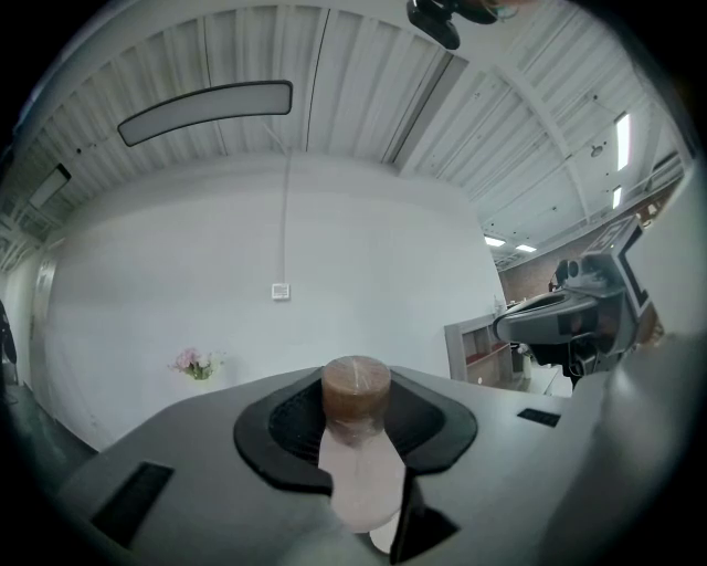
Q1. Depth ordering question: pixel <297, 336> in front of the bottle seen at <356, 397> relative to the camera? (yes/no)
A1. no

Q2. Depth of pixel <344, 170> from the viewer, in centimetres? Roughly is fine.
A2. 130 cm

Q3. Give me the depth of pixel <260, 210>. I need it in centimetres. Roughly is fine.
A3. 98 cm

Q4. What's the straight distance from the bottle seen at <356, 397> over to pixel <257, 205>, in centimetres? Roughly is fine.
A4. 127 cm

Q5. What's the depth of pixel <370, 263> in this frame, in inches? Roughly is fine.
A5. 42 in

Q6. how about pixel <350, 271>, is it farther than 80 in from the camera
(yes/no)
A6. no

